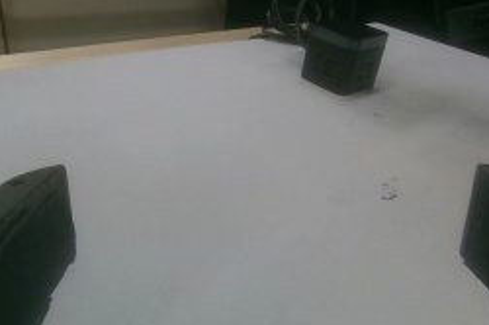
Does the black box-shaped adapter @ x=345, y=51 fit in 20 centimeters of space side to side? Yep.
